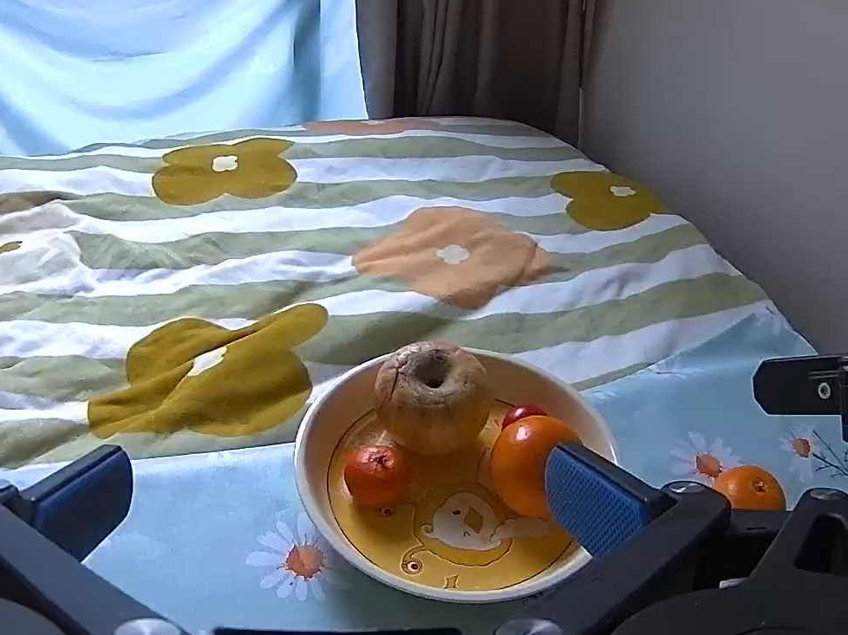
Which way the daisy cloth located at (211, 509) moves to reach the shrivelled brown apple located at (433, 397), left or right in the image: right.
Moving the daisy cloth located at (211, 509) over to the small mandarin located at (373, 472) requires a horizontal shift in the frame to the right.
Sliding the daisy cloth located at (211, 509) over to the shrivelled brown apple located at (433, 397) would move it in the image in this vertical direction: up.
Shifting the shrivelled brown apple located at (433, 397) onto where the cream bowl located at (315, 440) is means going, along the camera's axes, 7 centimetres left, 3 centimetres down and 2 centimetres forward.
